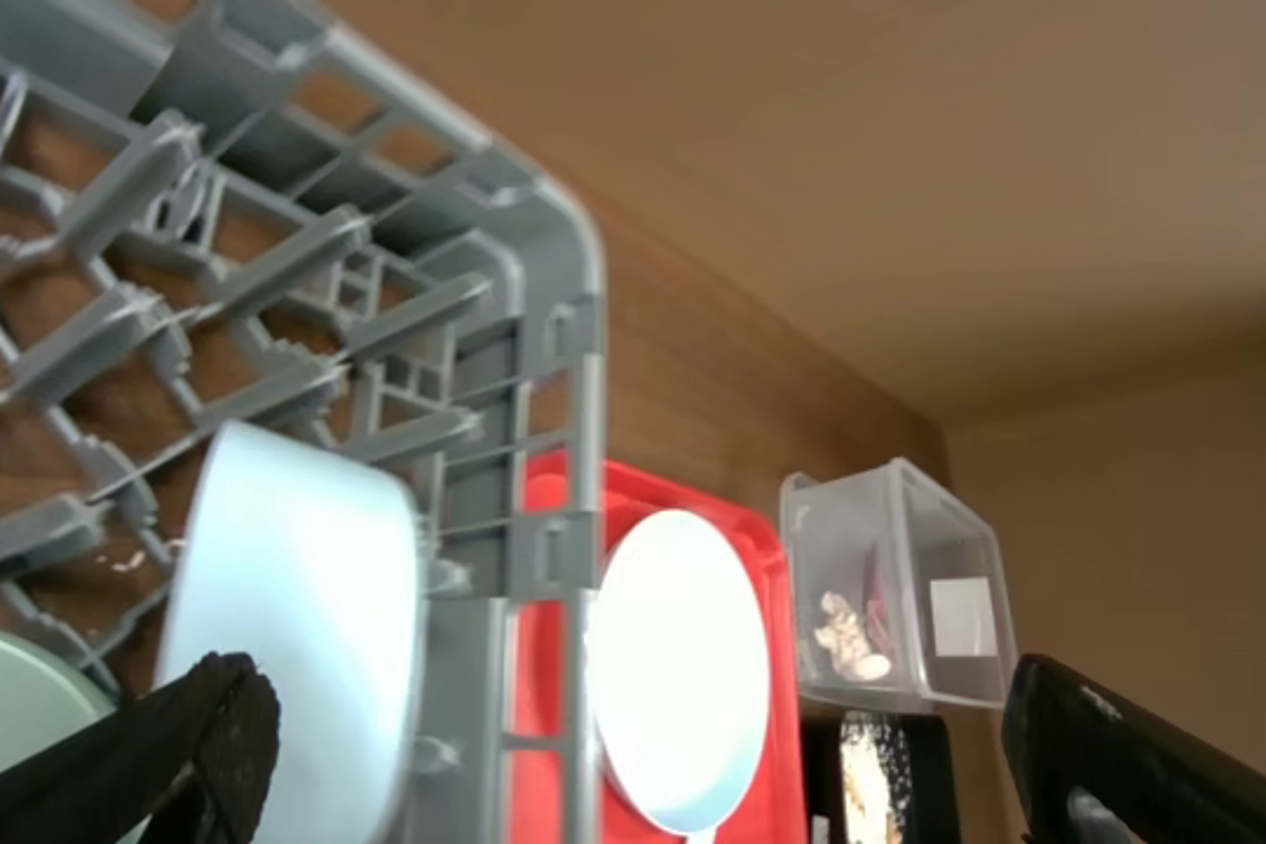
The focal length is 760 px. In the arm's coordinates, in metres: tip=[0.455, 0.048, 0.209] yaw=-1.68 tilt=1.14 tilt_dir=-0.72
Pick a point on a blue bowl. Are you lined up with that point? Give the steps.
Blue bowl: at (291, 634)
Where the gripper would land, going straight down: (61, 708)
Gap right in the picture: about 0.002 m
Gap up in the picture: about 0.014 m
Picture right, in the arm's axes = (cos(yaw), sin(yaw)) = (cos(-1.68), sin(-1.68)) = (-0.109, -0.994)
Picture up, in the arm's axes = (-sin(yaw), cos(yaw)) = (0.994, -0.109)
Move = gap right * picture right + gap up * picture up = 0.002 * (-0.109, -0.994) + 0.014 * (0.994, -0.109) = (0.014, -0.004) m
Target = tip + move = (0.455, 0.048) + (0.014, -0.004) = (0.469, 0.044) m
Length of the move = sqrt(0.014^2 + (-0.004)^2) = 0.015 m
Lined up (within 0.02 m)? 0.015 < 0.02, so yes
